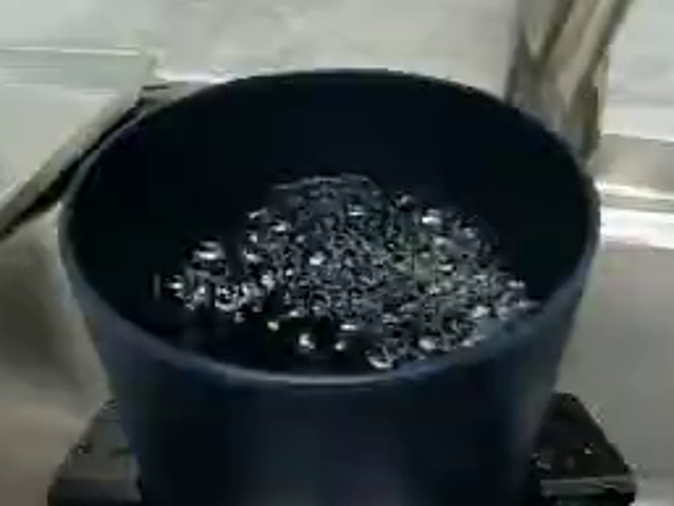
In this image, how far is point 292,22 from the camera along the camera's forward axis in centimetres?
41.4

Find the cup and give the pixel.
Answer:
[337,287]

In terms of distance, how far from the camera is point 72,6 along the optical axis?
17.67 inches

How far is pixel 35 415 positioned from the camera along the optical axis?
1.100 ft

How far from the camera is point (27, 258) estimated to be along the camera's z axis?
32.6 centimetres

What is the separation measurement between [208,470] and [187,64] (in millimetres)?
413

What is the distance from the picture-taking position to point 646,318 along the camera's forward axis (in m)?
0.32

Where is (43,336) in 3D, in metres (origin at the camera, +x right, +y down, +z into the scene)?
(-0.161, 0.047, 0.340)

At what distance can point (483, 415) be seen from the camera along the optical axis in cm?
8.0

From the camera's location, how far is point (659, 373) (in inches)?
13.26

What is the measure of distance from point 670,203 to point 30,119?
15.49 inches

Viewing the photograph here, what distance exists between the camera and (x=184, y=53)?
44.6 cm

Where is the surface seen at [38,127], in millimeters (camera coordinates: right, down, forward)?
(-197, -82, 411)

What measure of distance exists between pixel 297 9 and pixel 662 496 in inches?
14.85
